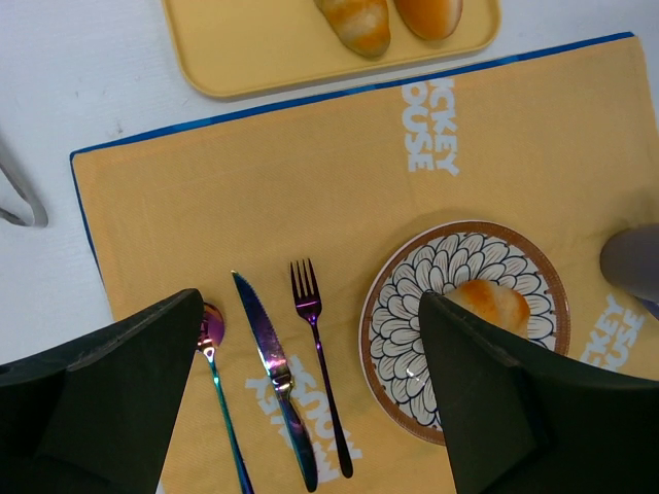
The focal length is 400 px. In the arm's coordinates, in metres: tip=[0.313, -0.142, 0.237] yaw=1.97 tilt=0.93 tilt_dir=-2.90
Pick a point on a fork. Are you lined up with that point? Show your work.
Fork: pixel (305, 292)
Where the gripper would land, going straight down: (271, 279)
Error right in the image ≈ 0.030 m
Error up in the image ≈ -0.013 m
Image right, in the arm's axes = (cos(yaw), sin(yaw)) = (cos(1.97), sin(1.97)) = (-0.389, 0.921)
Image up, in the arm's axes = (-sin(yaw), cos(yaw)) = (-0.921, -0.389)
Move = error right × image right + error up × image up = 0.030 × (-0.389, 0.921) + (-0.013) × (-0.921, -0.389) = (0.000, 0.033) m
New position = tip + move = (0.313, -0.142) + (0.000, 0.033) = (0.313, -0.109) m
Length of the move = √(0.000² + 0.033²) = 0.033 m
Lined up (within 0.02 m)? 0.033 ≥ 0.02, so no
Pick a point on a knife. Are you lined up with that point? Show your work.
Knife: pixel (271, 350)
Where the gripper would land, going straight down: (271, 279)
Error right in the image ≈ 0.001 m
Error up in the image ≈ -0.064 m
Image right, in the arm's axes = (cos(yaw), sin(yaw)) = (cos(1.97), sin(1.97)) = (-0.389, 0.921)
Image up, in the arm's axes = (-sin(yaw), cos(yaw)) = (-0.921, -0.389)
Move = error right × image right + error up × image up = 0.001 × (-0.389, 0.921) + (-0.064) × (-0.921, -0.389) = (0.059, 0.026) m
New position = tip + move = (0.313, -0.142) + (0.059, 0.026) = (0.372, -0.116) m
Length of the move = √(0.059² + 0.026²) = 0.064 m
Lined up (within 0.02 m)? 0.064 ≥ 0.02, so no
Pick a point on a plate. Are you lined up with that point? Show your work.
Plate: pixel (451, 254)
Where the gripper would land, going straight down: (271, 279)
Error right in the image ≈ 0.168 m
Error up in the image ≈ 0.022 m
Image right, in the arm's axes = (cos(yaw), sin(yaw)) = (cos(1.97), sin(1.97)) = (-0.389, 0.921)
Image up, in the arm's axes = (-sin(yaw), cos(yaw)) = (-0.921, -0.389)
Move = error right × image right + error up × image up = 0.168 × (-0.389, 0.921) + 0.022 × (-0.921, -0.389) = (-0.086, 0.146) m
New position = tip + move = (0.313, -0.142) + (-0.086, 0.146) = (0.227, 0.004) m
Length of the move = √((-0.086)² + 0.146²) = 0.169 m
Lined up (within 0.02 m)? 0.169 ≥ 0.02, so no
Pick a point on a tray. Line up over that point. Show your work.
Tray: pixel (241, 46)
Where the gripper would land, going straight down: (271, 279)
Error right in the image ≈ -0.029 m
Error up in the image ≈ 0.204 m
Image right, in the arm's axes = (cos(yaw), sin(yaw)) = (cos(1.97), sin(1.97)) = (-0.389, 0.921)
Image up, in the arm's axes = (-sin(yaw), cos(yaw)) = (-0.921, -0.389)
Move = error right × image right + error up × image up = -0.029 × (-0.389, 0.921) + 0.204 × (-0.921, -0.389) = (-0.177, -0.106) m
New position = tip + move = (0.313, -0.142) + (-0.177, -0.106) = (0.136, -0.248) m
Length of the move = √((-0.177)² + (-0.106)²) = 0.206 m
Lined up before moving (within 0.02 m)? 0.206 ≥ 0.02, so no
